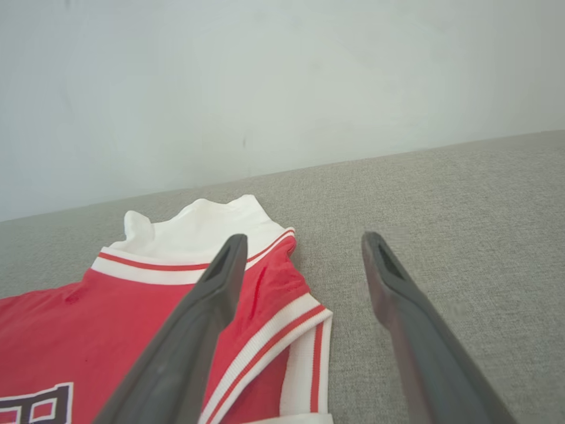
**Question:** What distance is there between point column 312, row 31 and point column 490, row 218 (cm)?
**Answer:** about 37.2 cm

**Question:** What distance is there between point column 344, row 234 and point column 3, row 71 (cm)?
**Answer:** about 63.8 cm

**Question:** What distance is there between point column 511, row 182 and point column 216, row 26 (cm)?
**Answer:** about 43.9 cm

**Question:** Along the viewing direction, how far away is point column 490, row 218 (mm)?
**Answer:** about 197 mm

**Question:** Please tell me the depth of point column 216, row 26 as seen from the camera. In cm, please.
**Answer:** about 45.0 cm

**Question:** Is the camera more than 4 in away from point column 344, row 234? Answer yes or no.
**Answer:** yes

